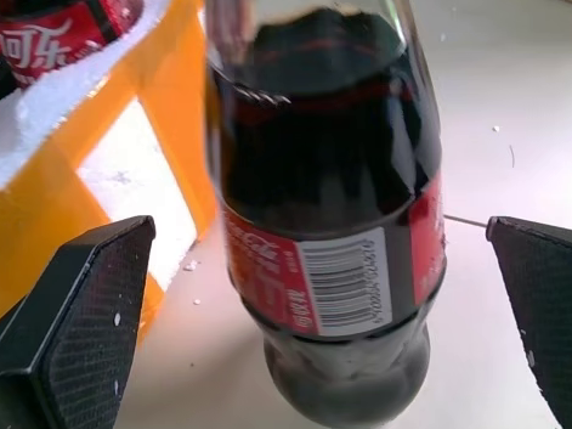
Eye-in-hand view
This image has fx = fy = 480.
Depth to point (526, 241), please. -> 9.2 cm
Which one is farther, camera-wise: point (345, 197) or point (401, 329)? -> point (401, 329)
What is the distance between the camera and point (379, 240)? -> 9.2 cm
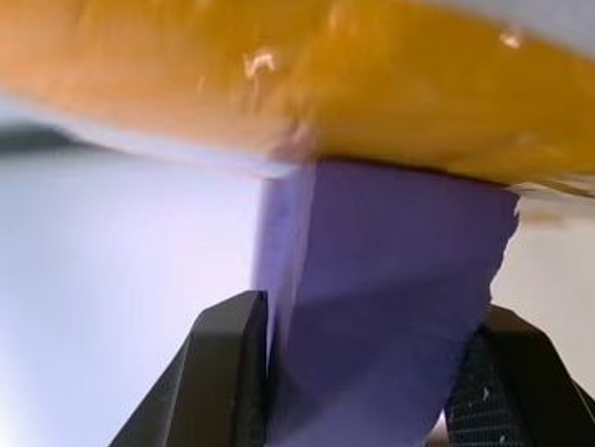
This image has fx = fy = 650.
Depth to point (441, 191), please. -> 7.3 cm
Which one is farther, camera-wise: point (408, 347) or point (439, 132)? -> point (408, 347)
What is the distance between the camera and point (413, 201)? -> 7.4 cm
